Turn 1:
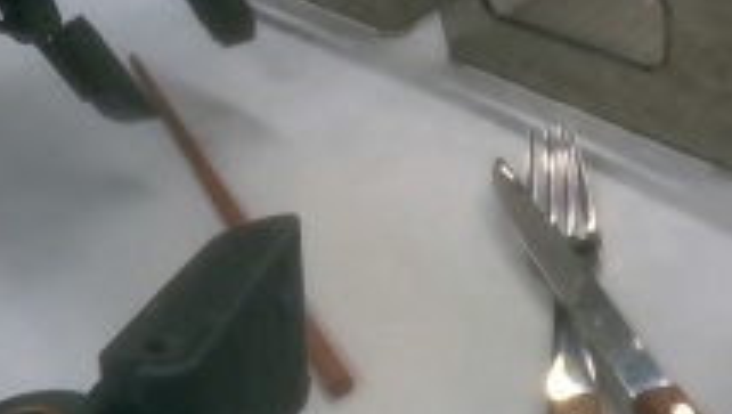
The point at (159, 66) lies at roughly 388 mm from the camera.
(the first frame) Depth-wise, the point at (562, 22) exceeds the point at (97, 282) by 55 mm.
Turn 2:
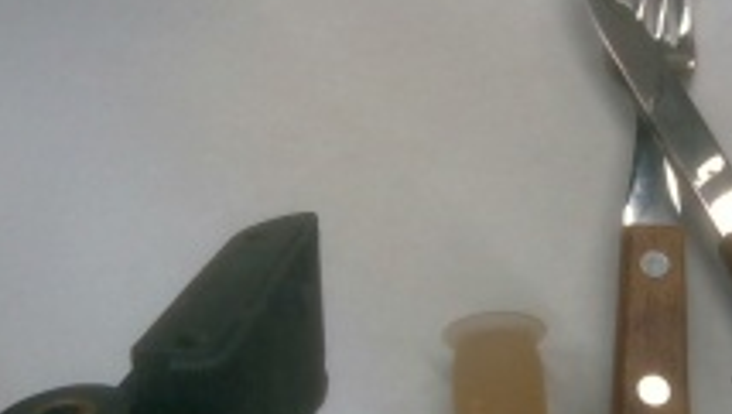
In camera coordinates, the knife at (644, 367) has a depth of 137 mm.
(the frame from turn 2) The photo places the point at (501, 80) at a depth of 201 mm.
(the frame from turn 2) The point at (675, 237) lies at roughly 150 mm from the camera.
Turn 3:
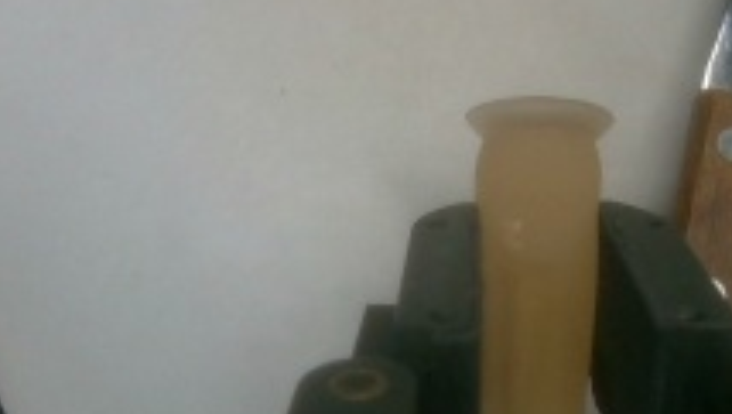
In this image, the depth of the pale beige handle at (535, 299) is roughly 78 mm.
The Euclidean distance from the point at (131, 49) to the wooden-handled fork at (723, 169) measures 115 mm.
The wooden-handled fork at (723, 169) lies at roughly 119 mm from the camera.
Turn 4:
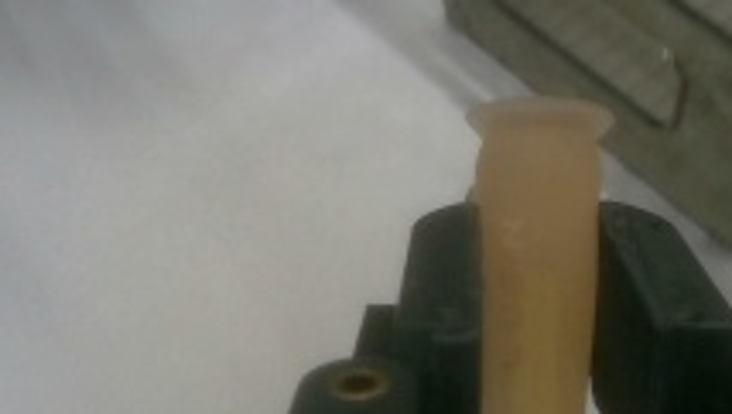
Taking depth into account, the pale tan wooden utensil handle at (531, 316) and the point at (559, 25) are 218 mm apart.
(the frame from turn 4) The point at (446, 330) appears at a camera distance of 68 mm.
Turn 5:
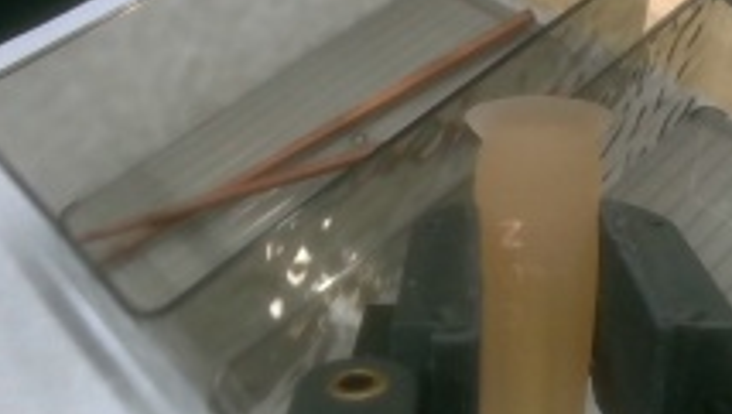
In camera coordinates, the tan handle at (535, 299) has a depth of 79 mm.
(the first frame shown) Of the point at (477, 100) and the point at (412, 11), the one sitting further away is the point at (412, 11).
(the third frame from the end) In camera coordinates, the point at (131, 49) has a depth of 155 mm.
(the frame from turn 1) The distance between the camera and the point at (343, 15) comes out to 381 mm.
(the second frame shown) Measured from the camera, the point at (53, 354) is 182 mm away.
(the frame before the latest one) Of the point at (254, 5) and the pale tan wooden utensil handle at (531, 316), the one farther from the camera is the point at (254, 5).
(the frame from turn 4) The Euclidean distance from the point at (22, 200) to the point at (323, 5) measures 133 mm.
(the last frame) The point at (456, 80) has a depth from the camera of 384 mm.
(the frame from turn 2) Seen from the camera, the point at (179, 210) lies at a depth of 198 mm.
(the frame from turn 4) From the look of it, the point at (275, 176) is 264 mm from the camera.
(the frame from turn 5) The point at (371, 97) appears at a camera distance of 376 mm.
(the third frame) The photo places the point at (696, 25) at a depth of 142 mm.
